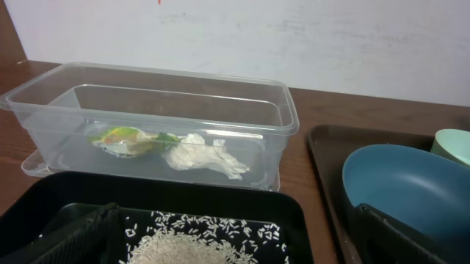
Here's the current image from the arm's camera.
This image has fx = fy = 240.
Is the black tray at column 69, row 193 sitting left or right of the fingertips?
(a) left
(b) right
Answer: a
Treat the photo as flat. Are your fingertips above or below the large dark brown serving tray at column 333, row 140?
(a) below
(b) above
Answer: a
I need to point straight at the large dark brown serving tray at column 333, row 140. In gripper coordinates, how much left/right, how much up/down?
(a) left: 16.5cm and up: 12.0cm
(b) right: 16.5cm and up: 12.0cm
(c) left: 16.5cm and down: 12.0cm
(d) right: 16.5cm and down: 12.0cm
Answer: d
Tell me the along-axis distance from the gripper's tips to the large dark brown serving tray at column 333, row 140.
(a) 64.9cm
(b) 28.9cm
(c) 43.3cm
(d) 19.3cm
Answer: b
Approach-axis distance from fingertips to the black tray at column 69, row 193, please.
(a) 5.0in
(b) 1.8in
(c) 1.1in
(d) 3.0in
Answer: a
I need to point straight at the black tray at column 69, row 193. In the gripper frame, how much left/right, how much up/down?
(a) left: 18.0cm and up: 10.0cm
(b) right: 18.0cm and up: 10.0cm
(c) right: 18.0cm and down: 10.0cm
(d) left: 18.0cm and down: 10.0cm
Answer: d
